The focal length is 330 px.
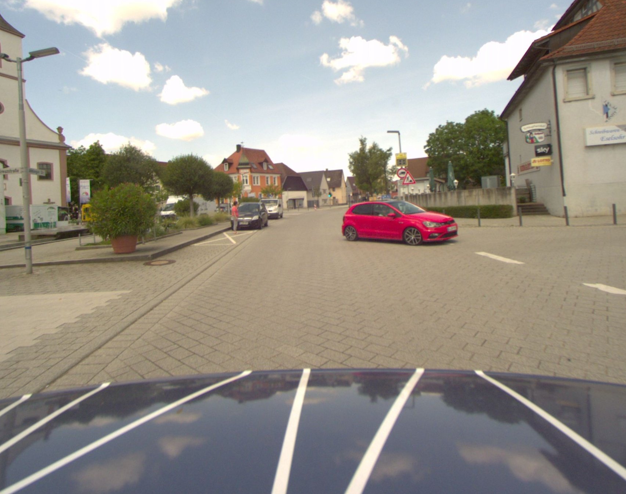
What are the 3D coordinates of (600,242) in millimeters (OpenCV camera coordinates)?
(8042, -180, 9624)

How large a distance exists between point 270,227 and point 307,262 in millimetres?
13291

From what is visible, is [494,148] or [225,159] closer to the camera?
[494,148]

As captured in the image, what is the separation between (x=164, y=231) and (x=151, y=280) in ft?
27.5

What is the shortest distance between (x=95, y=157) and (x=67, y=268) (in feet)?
163

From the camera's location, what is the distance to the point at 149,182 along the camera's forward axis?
47.1ft

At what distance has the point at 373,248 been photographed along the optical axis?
10.7 meters

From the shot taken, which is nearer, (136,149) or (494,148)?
(136,149)

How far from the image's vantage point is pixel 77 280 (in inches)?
307

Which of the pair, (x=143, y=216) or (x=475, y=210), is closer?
(x=143, y=216)

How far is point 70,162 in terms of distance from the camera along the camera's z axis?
53.1 m

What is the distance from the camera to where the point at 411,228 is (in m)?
10.1

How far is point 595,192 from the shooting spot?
50.1 ft

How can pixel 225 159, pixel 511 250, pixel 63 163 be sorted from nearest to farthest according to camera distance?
pixel 511 250 → pixel 63 163 → pixel 225 159

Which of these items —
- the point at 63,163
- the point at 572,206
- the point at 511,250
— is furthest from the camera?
the point at 63,163

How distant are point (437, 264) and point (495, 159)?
55.5 m

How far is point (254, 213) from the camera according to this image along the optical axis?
1933 centimetres

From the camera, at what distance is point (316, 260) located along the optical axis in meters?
9.17

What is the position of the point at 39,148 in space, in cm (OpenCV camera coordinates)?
(-3799, -1366, 4426)

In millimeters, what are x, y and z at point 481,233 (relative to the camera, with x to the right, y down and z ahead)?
(6502, -602, 13136)

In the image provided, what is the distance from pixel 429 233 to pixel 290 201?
6286cm

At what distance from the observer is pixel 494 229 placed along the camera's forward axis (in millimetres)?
13636

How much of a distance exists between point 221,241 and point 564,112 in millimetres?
16630
